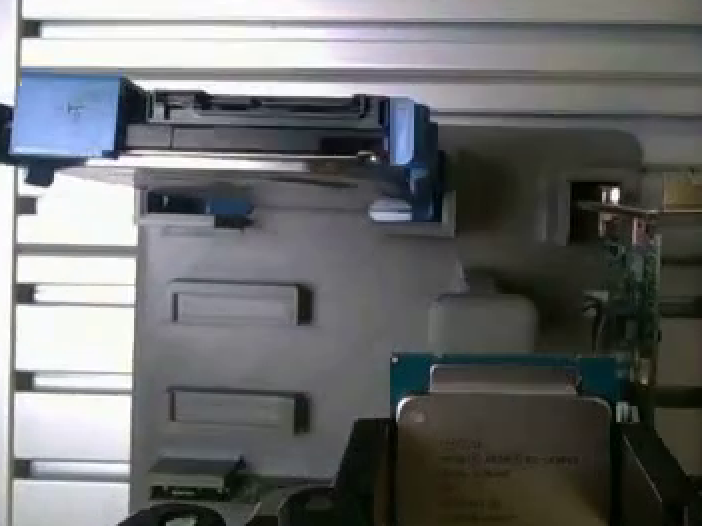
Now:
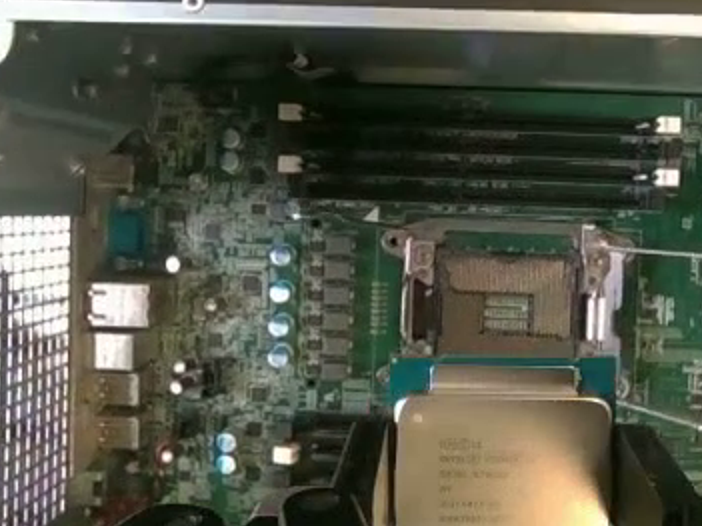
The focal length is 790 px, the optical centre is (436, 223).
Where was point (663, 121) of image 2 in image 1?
out of view
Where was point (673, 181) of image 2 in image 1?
out of view
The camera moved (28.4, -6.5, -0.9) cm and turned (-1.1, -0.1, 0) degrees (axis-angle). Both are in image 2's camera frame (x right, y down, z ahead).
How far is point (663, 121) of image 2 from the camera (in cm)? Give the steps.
Same point in image 1: out of view, so can't triangulate
Estimated depth ~ 30.5 cm
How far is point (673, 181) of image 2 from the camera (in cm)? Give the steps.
Same point in image 1: out of view, so can't triangulate
Estimated depth ~ 30.3 cm
